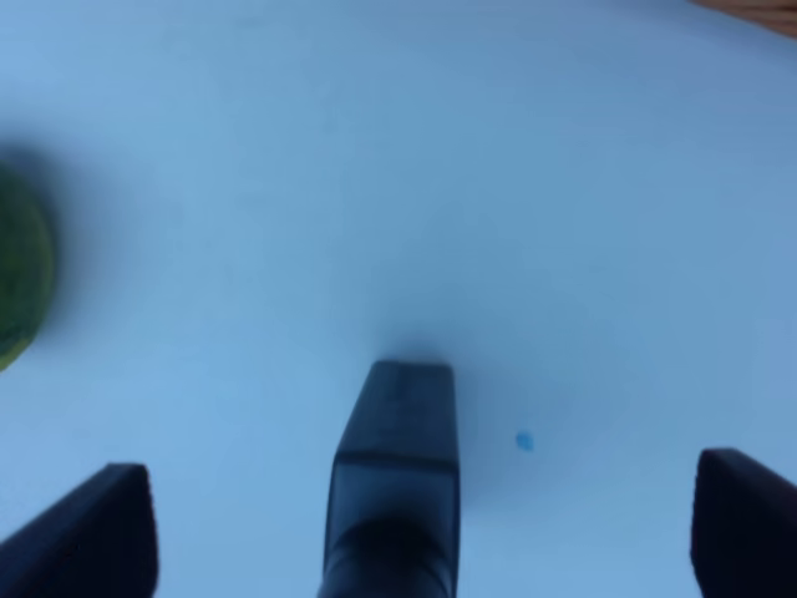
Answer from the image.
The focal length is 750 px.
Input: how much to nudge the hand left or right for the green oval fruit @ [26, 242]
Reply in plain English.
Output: The arm's lateral step to align the jaws with the green oval fruit @ [26, 242] is 133 mm left.
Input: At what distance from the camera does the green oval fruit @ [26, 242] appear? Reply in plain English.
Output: From the viewpoint of this photo, the green oval fruit @ [26, 242] is 265 mm away.
